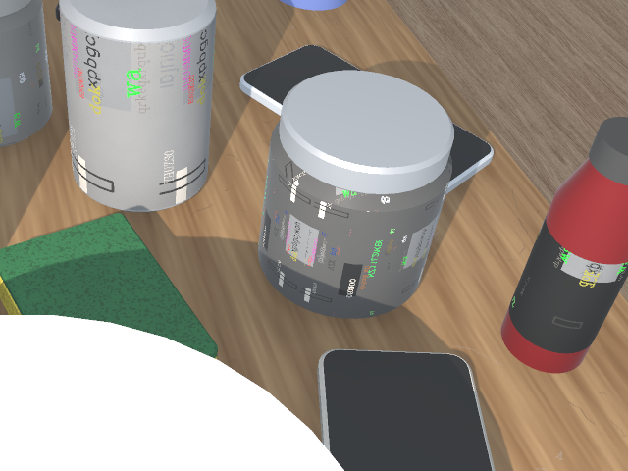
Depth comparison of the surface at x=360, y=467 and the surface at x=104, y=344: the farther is the surface at x=360, y=467.
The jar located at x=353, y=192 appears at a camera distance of 15 inches.
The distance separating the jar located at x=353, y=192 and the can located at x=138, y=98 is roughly 5 inches.
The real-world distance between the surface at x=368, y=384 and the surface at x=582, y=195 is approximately 5 inches.
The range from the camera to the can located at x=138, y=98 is 16 inches.
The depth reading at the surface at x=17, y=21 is 17 inches.
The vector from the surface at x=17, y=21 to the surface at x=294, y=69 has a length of 7 inches.
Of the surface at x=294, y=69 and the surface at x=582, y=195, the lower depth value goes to the surface at x=582, y=195.
